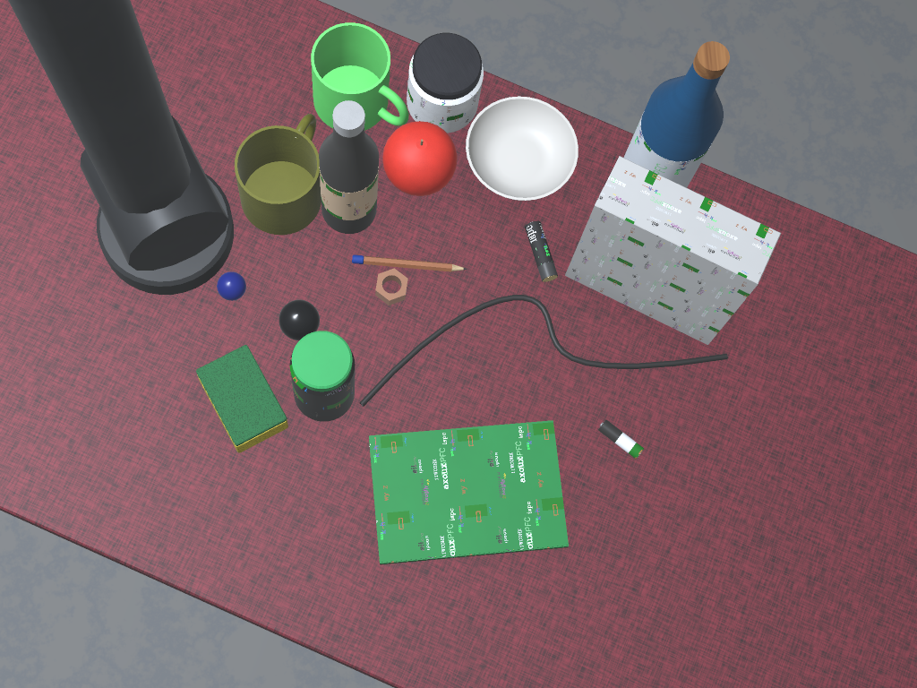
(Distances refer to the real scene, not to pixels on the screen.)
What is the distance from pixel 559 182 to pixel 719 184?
0.186 m

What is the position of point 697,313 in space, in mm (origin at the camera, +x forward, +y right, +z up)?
(1494, 247, 31)

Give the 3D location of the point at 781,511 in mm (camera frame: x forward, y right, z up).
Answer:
(1509, 338, -176)

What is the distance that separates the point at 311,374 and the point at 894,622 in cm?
65.1

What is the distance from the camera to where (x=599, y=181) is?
160.3 centimetres

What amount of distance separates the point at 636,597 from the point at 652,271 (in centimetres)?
33.3

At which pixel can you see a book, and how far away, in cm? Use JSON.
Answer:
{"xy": [467, 492], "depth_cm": 148.1}

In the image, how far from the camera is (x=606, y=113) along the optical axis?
2.571 metres

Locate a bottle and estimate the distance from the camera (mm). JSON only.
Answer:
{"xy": [681, 118], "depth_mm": 1392}

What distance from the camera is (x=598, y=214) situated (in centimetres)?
138.9

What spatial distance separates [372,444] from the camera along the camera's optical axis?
148.8 centimetres

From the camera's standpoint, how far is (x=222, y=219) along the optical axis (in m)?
1.432

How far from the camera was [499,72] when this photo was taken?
2579 millimetres

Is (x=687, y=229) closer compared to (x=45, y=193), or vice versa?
(x=687, y=229)

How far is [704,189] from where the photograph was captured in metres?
1.609

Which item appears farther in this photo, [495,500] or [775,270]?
[775,270]

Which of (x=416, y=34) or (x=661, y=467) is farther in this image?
(x=416, y=34)

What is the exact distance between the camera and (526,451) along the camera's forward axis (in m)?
1.498

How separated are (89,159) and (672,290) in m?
0.596
